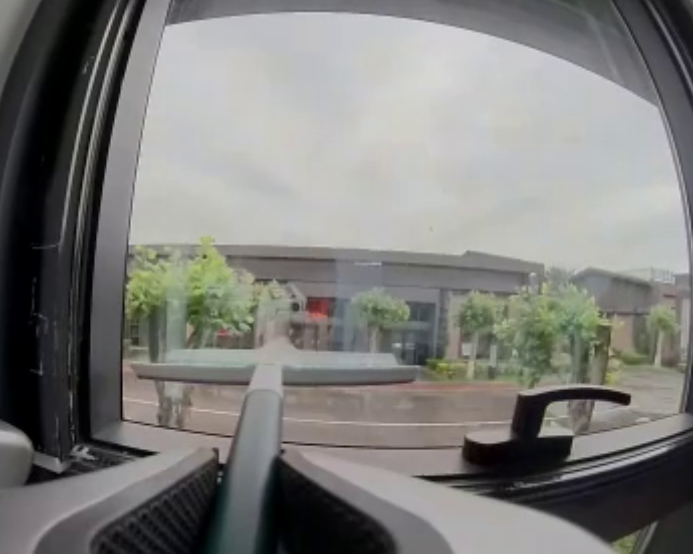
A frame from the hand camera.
**Find the distance between the spot at pixel (71, 394) and the camera.**
The spot at pixel (71, 394) sits about 156 mm away.

**Distance of the latch @ (527, 422) relative to the squeegee @ (246, 460)?**
Roughly 258 mm.

**Estimate the true distance between the spot at pixel (173, 215) and the spot at pixel (366, 177).**
~213 mm

**how much behind the squeegee @ (246, 460) is the latch @ (527, 422)**
The latch @ (527, 422) sits 155 mm further back.

**Could you estimate how far the spot at pixel (107, 480) is from the camera?**
50 mm from the camera.

**I'd like to know the distance between the spot at pixel (332, 163) and the spot at pixel (71, 394).**
That's roughly 334 mm.

**Could you work out the distance between the spot at pixel (107, 480) and the spot at pixel (221, 47)?**
445 mm

